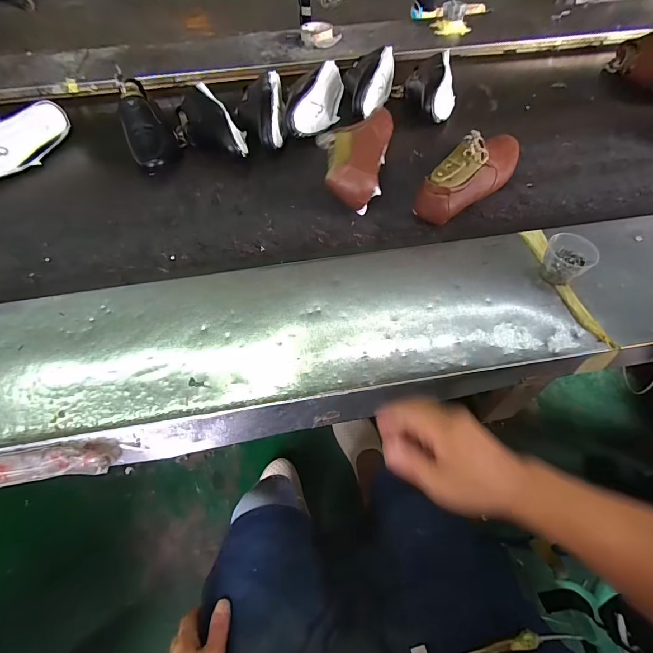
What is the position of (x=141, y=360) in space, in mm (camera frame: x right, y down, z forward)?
(-240, 45, 484)

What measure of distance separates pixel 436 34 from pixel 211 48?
636mm

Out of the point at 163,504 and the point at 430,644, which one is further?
the point at 163,504

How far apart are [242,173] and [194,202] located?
124 millimetres

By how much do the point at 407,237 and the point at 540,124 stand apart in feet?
1.66

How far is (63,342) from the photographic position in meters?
0.50

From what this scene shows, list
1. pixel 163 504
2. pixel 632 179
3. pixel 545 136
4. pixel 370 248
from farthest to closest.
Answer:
pixel 163 504, pixel 545 136, pixel 632 179, pixel 370 248

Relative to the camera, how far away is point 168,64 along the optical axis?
1016 millimetres

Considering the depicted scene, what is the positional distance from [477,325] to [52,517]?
3.981 ft

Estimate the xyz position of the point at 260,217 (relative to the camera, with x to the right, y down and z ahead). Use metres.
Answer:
(-0.121, -0.201, 0.689)

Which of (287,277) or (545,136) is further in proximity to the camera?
(545,136)

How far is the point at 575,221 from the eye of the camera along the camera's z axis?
67.7 cm

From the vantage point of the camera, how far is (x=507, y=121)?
0.88 metres

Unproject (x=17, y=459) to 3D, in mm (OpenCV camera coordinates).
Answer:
(-356, 153, 430)

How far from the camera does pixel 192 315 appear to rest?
51.5 cm

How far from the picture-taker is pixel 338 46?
40.87 inches

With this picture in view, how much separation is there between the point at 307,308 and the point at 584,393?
1113mm

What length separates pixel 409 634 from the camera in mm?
450

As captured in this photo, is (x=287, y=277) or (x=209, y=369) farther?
(x=287, y=277)

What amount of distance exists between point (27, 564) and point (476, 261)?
1327mm

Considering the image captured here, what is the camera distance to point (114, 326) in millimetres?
519

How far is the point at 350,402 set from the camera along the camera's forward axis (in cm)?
45.6

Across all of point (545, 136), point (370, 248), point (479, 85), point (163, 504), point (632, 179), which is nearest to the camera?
point (370, 248)
